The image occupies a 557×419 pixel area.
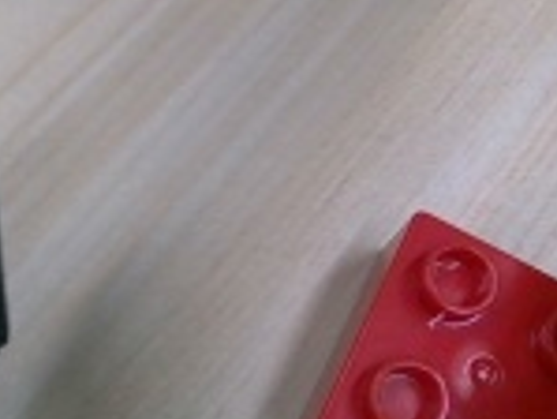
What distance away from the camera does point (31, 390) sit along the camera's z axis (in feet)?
0.368

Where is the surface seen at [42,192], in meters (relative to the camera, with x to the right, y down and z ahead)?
(-0.036, -0.003, 0.121)

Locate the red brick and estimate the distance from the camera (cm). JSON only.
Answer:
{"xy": [469, 383], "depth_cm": 10.0}

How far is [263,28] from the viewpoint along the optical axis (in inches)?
5.32

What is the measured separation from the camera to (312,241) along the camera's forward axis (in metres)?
0.124

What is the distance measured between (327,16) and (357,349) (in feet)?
0.205

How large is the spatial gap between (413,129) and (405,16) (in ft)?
0.069

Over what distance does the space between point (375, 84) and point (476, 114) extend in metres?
0.017

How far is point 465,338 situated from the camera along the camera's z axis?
0.101m

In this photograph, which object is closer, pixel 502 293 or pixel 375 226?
pixel 502 293

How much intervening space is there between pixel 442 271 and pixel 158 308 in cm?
4.1

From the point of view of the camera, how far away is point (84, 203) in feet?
0.399

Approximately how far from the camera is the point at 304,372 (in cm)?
11.8

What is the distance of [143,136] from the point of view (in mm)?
126

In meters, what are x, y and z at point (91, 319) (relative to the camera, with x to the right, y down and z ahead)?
(-0.027, 0.016, 0.116)

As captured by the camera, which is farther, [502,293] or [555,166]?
[555,166]

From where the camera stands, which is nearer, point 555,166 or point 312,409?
point 312,409

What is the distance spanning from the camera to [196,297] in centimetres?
11.9
